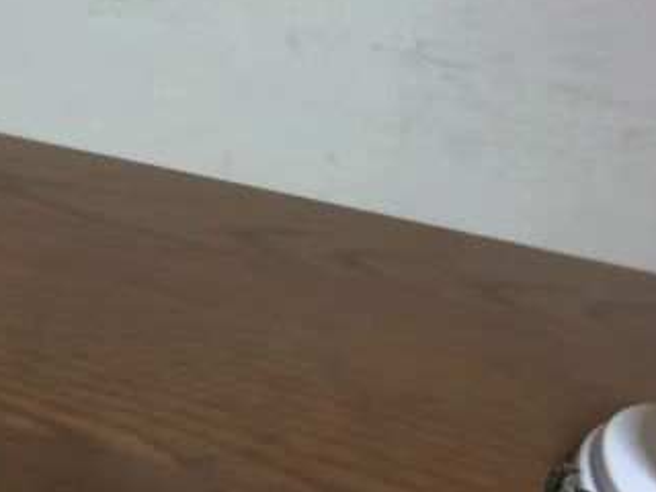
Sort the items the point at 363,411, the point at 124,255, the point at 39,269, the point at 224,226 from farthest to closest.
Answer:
the point at 224,226 > the point at 124,255 > the point at 39,269 > the point at 363,411

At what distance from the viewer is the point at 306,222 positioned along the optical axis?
57.3cm

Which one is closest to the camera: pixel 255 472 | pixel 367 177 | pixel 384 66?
pixel 255 472

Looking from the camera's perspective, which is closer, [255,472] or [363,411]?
[255,472]

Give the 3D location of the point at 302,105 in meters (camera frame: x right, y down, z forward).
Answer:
(-0.024, -0.119, 0.582)

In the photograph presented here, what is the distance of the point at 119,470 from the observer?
28.9 centimetres

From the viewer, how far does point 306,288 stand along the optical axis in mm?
479

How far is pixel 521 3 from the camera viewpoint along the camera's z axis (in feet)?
1.820

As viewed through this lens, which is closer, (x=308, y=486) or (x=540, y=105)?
(x=308, y=486)

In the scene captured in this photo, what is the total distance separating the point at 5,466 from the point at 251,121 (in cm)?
38.4

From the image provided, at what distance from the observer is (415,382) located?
413mm

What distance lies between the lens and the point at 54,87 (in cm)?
56.6

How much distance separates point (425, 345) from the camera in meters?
0.451

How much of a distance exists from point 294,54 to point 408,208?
6.76 inches

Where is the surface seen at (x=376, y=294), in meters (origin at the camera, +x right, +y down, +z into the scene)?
(0.033, 0.036, 0.496)

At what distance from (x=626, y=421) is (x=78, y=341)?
0.976ft

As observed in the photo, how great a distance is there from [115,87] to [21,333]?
287mm

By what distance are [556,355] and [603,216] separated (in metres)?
0.201

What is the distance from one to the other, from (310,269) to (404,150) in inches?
6.38

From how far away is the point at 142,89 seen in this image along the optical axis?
1.871ft

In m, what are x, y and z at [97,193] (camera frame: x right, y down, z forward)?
(-0.187, -0.043, 0.523)

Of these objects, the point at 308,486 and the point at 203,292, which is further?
the point at 203,292

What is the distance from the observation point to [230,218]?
54.5 cm
